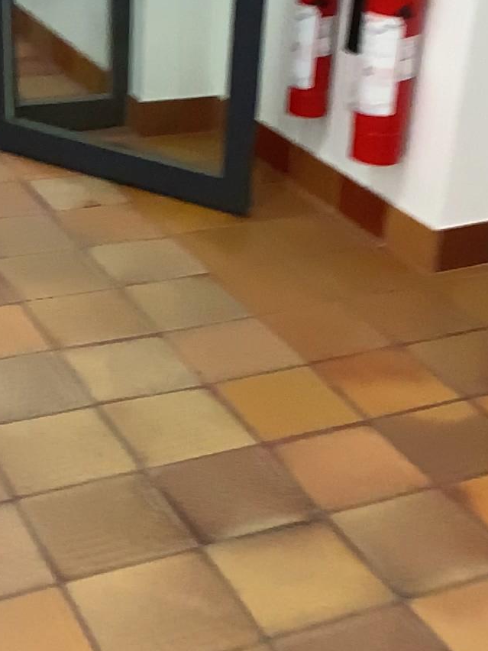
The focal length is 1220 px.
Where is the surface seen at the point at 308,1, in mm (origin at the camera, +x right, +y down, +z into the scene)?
(177, -880, 3312)

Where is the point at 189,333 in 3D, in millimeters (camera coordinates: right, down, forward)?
(-125, 19, 2769)

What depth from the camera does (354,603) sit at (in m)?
1.99

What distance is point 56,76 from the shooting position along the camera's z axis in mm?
4206

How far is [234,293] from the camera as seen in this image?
9.73 feet

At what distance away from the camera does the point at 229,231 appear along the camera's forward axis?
329cm

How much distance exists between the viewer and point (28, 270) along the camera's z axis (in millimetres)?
3004

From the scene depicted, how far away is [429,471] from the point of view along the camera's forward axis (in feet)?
7.69

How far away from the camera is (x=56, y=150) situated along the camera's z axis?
12.1ft

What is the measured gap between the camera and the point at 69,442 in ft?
7.66

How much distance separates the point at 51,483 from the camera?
2217 mm
